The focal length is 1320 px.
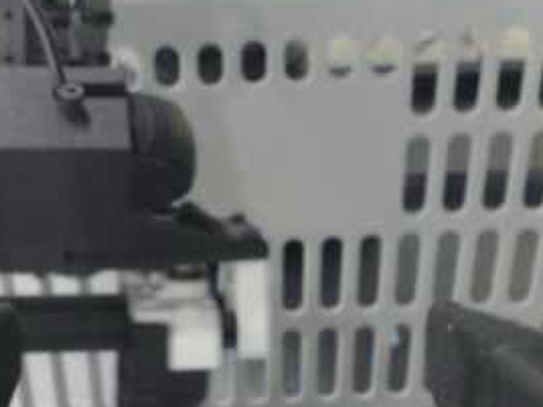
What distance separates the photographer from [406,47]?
0.411 m

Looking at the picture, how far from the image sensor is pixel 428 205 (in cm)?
43.8

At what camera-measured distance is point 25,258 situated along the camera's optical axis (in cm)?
30.0

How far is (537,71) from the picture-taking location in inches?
16.61

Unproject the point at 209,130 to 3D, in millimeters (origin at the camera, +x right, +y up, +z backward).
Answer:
(-19, 23, -416)

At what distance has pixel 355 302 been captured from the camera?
1.494 ft

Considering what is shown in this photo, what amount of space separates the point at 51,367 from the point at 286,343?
9.3 cm

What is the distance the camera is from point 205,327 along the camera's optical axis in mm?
335

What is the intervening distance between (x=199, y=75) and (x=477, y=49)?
0.284 ft

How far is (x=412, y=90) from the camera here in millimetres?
449

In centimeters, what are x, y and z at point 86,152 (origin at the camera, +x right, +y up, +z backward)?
(-4.0, 1.1, -28.4)

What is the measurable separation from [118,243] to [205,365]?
50 mm

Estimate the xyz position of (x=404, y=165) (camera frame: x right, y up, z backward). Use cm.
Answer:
(4.3, 1.2, -43.0)

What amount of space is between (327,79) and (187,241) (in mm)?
109

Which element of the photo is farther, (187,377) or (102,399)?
(102,399)

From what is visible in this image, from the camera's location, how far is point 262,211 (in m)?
0.432

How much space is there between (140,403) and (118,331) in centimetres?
2.0

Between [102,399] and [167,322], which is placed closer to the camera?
[167,322]

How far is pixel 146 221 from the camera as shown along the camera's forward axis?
12.31 inches
